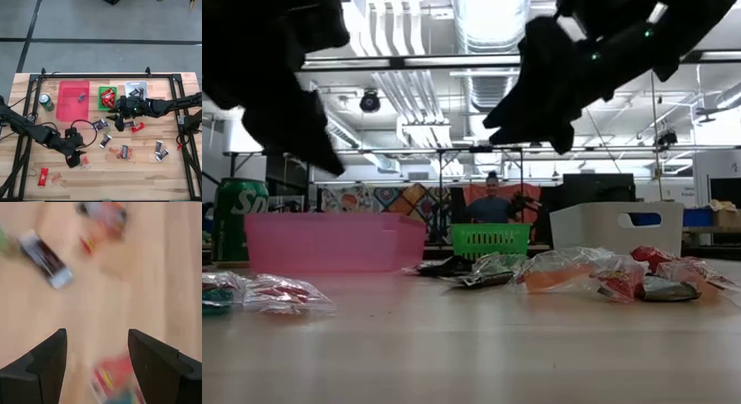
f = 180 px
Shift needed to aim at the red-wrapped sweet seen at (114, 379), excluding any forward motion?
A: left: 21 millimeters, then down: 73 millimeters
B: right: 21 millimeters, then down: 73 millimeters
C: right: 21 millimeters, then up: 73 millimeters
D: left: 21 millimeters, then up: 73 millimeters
B
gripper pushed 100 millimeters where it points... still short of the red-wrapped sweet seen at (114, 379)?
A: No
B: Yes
A
